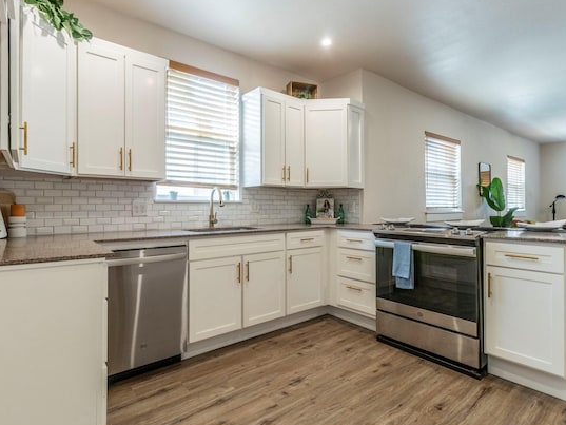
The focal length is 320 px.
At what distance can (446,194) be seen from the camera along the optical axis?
16.9 ft

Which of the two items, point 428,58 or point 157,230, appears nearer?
point 157,230

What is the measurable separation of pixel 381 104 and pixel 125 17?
287cm

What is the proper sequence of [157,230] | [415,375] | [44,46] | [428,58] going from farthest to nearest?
[428,58]
[157,230]
[415,375]
[44,46]

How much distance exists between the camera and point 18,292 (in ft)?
3.89

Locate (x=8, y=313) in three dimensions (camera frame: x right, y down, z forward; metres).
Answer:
(-1.05, 0.39, 1.17)

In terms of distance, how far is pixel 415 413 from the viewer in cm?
182

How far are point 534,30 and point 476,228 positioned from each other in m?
1.88

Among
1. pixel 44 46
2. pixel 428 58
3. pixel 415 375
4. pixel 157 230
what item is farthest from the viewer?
pixel 428 58

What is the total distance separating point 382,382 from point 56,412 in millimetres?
1822

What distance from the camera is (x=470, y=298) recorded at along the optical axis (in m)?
2.27

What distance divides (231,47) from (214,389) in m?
3.00

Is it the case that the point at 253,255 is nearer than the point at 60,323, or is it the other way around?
the point at 60,323

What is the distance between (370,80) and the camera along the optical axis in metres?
3.81

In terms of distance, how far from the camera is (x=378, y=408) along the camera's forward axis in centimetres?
185

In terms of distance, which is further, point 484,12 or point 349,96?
point 349,96

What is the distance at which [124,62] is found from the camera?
2287 mm

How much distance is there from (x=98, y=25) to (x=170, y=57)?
1.94 feet

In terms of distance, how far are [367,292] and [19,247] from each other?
2.63 m

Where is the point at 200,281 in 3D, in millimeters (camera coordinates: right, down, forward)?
(-625, 517, 2383)

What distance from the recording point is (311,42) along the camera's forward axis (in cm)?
310

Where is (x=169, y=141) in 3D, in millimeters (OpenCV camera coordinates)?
(-1039, -643, 2841)

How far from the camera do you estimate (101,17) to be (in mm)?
2465
